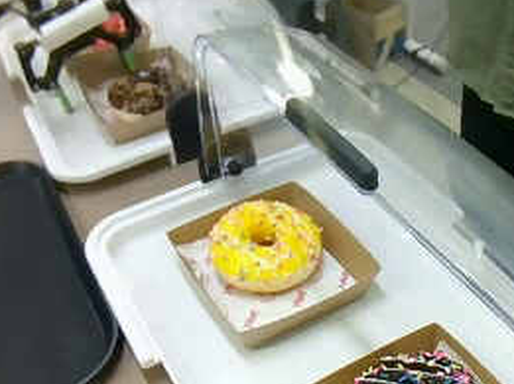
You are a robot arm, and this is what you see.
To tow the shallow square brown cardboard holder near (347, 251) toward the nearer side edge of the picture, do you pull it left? No
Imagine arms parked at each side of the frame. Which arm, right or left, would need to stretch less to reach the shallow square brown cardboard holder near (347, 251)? Right
